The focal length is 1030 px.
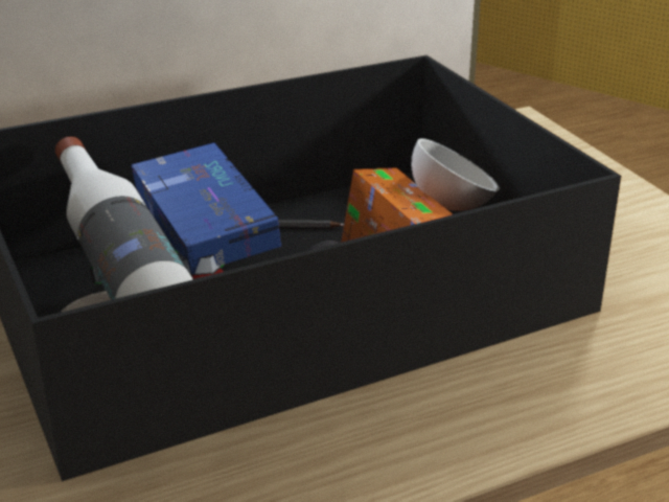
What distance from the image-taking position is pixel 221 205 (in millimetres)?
1068

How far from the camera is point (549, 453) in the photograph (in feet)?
3.094

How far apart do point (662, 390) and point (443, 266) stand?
256mm

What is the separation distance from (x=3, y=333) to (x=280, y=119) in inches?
16.84

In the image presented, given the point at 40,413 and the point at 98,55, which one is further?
the point at 98,55

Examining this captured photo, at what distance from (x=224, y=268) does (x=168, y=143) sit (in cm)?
16.9

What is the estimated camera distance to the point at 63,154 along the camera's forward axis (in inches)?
44.83

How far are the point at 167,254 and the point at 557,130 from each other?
2.597 feet

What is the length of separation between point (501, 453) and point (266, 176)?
541mm

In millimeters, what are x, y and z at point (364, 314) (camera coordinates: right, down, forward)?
(29, 61, 986)

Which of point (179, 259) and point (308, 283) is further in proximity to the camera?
point (179, 259)

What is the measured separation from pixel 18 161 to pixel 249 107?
11.10 inches

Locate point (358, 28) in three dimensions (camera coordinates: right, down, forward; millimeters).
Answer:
(39, -365, 1688)

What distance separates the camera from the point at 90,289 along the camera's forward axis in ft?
3.880

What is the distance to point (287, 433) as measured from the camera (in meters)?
0.970

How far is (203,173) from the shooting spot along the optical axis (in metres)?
1.126

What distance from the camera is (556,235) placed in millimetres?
1054

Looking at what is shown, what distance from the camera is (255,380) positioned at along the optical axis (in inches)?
37.92

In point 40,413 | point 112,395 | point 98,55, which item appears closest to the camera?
point 112,395

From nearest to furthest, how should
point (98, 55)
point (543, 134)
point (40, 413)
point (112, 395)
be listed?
1. point (112, 395)
2. point (40, 413)
3. point (543, 134)
4. point (98, 55)

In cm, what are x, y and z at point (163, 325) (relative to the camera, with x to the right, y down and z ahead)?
(-14.7, 6.4, 88.9)

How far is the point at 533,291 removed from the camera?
107.7cm

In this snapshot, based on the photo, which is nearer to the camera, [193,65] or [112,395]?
[112,395]
